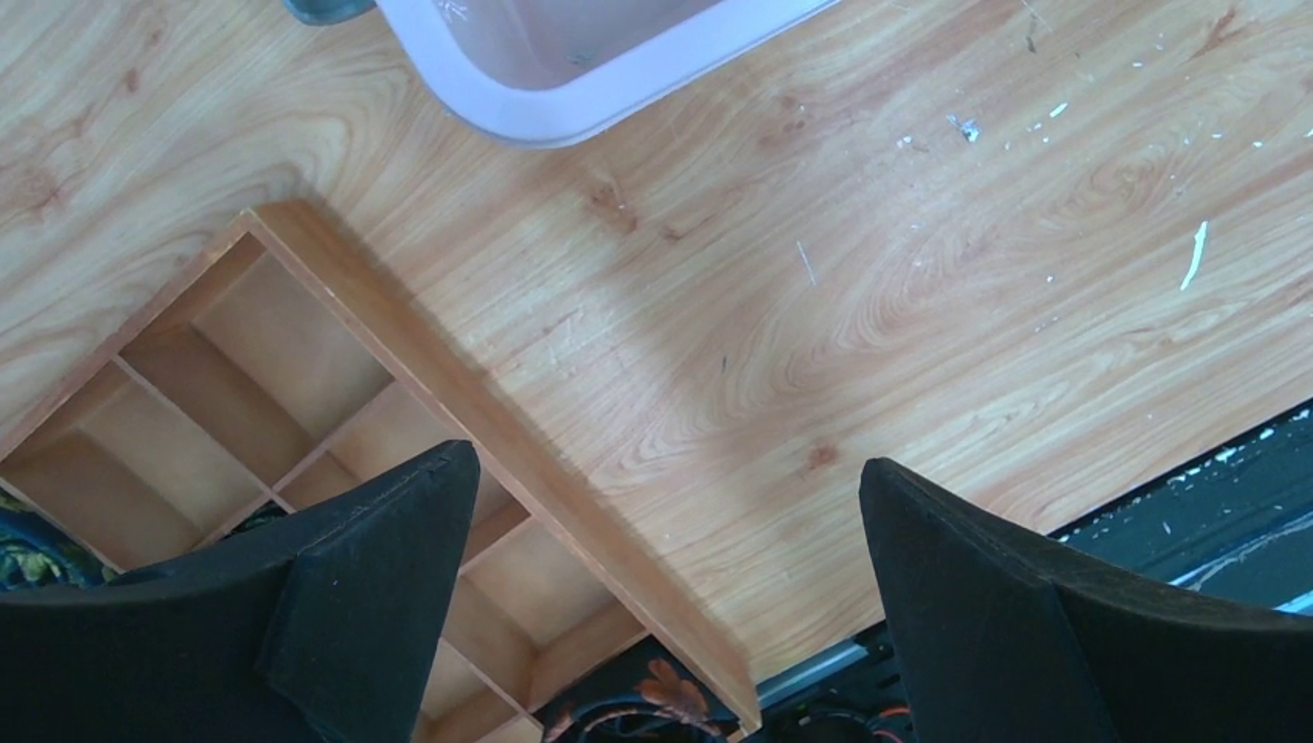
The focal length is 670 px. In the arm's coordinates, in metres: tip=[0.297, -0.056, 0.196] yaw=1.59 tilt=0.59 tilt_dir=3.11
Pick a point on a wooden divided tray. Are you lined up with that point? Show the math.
Wooden divided tray: at (276, 383)
Spot straight below the gripper: (656, 308)
Error right in the picture ≈ -0.187 m
Error up in the picture ≈ -0.038 m
Picture right, in the arm's axes = (cos(yaw), sin(yaw)) = (cos(1.59), sin(1.59)) = (-0.019, 1.000)
Picture up, in the arm's axes = (-sin(yaw), cos(yaw)) = (-1.000, -0.019)
Move = error right × picture right + error up × picture up = -0.187 × (-0.019, 1.000) + (-0.038) × (-1.000, -0.019) = (0.042, -0.186) m
Target = tip + move = (0.297, -0.056) + (0.042, -0.186) = (0.339, -0.242) m
Distance to move = √(0.042² + (-0.186)²) = 0.191 m
Lined up (within 0.02 m)? 0.191 ≥ 0.02, so no
